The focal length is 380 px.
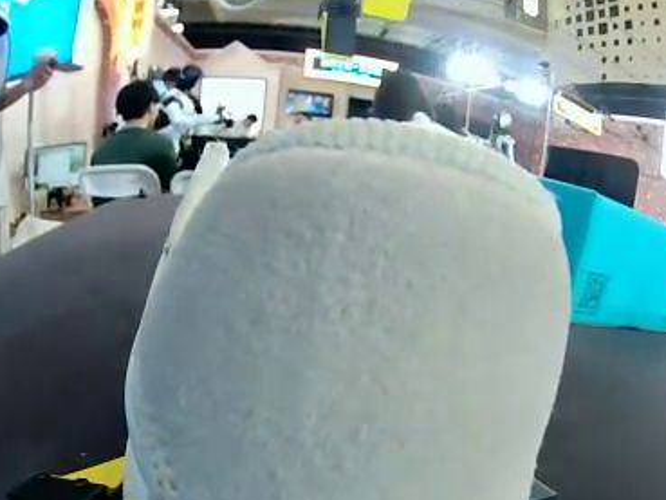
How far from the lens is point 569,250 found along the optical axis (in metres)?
0.352

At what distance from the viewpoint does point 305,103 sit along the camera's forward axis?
5.617 meters

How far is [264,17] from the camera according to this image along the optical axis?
5540mm

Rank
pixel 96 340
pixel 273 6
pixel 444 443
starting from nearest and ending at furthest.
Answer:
pixel 444 443, pixel 96 340, pixel 273 6

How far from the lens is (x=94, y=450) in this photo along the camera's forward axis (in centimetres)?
11.9

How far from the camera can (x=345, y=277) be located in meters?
0.045

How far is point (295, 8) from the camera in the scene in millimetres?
5501

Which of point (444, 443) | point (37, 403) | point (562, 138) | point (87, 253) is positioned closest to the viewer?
point (444, 443)

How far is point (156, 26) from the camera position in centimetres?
433.7

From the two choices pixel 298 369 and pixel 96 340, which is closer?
pixel 298 369

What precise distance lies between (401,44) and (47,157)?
18.138 feet

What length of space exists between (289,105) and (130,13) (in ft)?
9.040

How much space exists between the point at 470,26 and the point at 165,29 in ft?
15.220

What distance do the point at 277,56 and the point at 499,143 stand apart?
3675mm

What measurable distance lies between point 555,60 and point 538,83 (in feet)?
1.938

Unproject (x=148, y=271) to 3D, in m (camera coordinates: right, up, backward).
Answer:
(-0.174, -0.016, -0.332)

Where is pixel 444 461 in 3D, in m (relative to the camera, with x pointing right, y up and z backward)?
(0.015, -0.026, -0.042)

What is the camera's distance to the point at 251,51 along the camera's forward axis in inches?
217.38

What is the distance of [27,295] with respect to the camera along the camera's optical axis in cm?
24.7

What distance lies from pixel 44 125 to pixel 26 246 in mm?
3446

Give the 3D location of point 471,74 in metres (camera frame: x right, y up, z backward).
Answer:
(2.316, 2.942, -5.519)

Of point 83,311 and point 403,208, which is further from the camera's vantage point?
point 83,311

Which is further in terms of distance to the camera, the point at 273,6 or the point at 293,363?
the point at 273,6
